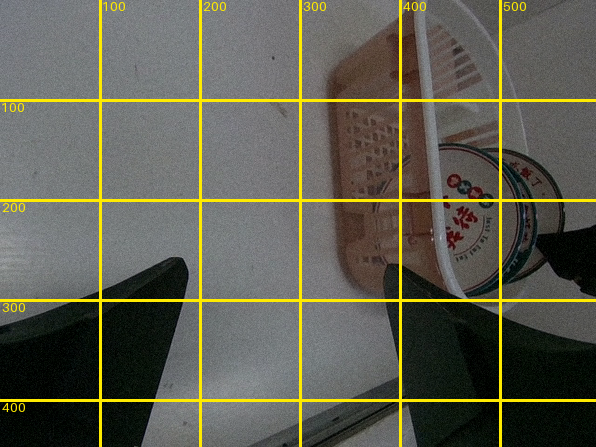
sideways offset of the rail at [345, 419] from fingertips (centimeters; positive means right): 6.7
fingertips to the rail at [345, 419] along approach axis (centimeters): 2.6
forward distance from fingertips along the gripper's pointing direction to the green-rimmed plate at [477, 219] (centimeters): 21.2
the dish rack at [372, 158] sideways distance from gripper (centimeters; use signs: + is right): 9.6
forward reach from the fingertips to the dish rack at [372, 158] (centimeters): 27.0
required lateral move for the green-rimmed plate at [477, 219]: right
